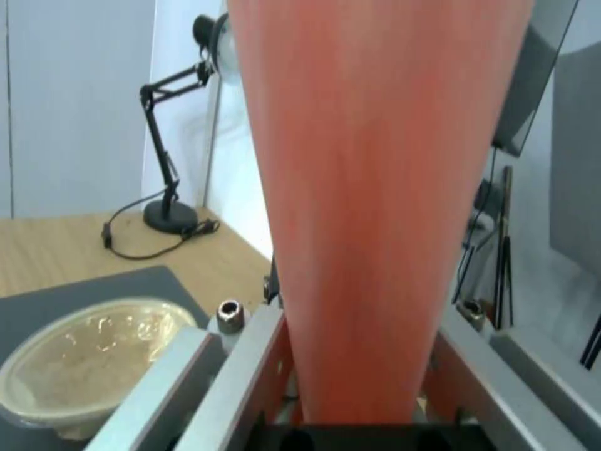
Pixel (581, 240) closer than 300 centimetres to the lens? True or false?
=> True
distance camera pixel (181, 50)
=> 104 centimetres
Checking: how far is pixel (554, 329) from my camera right now?
=> 208 centimetres
Guess how far pixel (48, 169) is from the lens.
=> 105 centimetres
depth check: pixel (497, 255) beyond pixel (560, 190)? True or false?
=> True
Compute the depth of pixel (145, 302) in camera coordinates.
=> 45 centimetres
What is the direct line distance between pixel (48, 169) and pixel (554, 329)?
=> 291 centimetres
